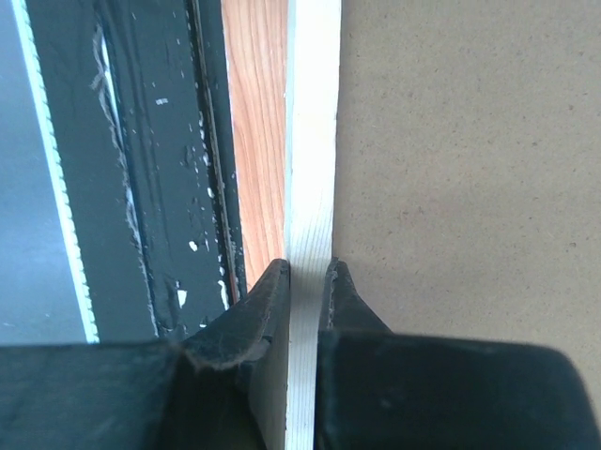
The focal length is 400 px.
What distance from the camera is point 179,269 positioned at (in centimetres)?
31.1

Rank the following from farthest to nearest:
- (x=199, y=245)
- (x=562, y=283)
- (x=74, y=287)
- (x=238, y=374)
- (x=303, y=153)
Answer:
(x=74, y=287), (x=199, y=245), (x=562, y=283), (x=303, y=153), (x=238, y=374)

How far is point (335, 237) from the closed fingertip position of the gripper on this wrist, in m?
0.022

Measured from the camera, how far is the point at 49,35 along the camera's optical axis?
289mm

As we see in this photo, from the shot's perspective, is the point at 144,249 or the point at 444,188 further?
the point at 144,249

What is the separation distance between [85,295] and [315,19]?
0.299 m

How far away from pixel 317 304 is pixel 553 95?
0.127 meters

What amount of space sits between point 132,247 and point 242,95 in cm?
14.3

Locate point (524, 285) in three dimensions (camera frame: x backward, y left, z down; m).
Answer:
(-0.185, -0.106, 0.029)

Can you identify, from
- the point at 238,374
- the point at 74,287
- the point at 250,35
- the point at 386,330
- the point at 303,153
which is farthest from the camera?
the point at 74,287

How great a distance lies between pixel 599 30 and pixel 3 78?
0.372 metres

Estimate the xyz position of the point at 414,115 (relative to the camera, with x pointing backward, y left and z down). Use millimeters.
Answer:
(-155, -45, -43)

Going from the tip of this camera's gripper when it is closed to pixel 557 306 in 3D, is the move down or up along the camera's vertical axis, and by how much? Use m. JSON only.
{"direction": "down", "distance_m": 0.022}

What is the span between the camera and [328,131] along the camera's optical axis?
0.133 m

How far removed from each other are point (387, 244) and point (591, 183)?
3.77 inches

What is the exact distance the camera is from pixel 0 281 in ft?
1.139

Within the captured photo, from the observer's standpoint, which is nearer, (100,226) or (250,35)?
(250,35)

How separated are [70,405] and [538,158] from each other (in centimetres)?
18.4

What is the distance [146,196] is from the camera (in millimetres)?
303

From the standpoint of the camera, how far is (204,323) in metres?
0.318

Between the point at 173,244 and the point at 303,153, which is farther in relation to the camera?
the point at 173,244

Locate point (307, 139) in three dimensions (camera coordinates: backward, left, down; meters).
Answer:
(-0.133, -0.002, -0.028)

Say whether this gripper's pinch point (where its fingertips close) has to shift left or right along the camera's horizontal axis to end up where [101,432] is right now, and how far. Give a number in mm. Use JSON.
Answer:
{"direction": "left", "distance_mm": 17}

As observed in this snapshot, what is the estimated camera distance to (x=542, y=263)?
183 millimetres

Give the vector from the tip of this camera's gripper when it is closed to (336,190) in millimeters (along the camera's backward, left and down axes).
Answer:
(-6, -13, -30)

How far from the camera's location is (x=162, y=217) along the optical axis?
11.97 inches

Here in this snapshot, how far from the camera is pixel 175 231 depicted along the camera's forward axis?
0.305m
